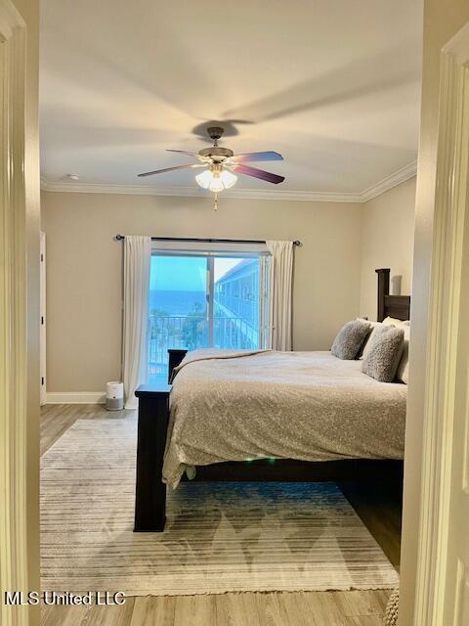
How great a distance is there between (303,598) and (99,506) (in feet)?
4.78

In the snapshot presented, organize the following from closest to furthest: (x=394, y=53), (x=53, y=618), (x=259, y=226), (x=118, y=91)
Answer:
(x=53, y=618)
(x=394, y=53)
(x=118, y=91)
(x=259, y=226)

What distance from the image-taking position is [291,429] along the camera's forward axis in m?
2.48

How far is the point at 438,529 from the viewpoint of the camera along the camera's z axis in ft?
3.49

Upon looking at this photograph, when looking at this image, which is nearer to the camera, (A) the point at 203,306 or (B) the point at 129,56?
(B) the point at 129,56

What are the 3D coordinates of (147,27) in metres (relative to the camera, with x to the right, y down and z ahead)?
(-0.43, -1.40, 2.04)

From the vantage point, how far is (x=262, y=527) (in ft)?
8.28

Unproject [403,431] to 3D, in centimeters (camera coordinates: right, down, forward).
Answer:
(102, 72, 252)

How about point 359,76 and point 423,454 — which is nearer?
point 423,454

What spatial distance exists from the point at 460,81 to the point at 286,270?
4.27 m

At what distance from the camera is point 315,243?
5.39 meters

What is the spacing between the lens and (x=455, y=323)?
1031 millimetres

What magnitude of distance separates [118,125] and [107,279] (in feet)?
7.67

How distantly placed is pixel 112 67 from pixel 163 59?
0.32m

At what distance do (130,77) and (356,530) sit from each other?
10.0ft

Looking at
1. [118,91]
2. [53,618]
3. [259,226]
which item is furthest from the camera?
[259,226]

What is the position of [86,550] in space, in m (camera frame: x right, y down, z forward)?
(-0.81, 1.29, 2.27)

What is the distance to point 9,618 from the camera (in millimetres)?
1014

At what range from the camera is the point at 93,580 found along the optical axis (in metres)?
2.02

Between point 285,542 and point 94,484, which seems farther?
point 94,484

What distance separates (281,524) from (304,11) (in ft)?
9.08

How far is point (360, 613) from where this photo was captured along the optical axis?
1844mm

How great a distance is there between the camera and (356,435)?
8.20 ft
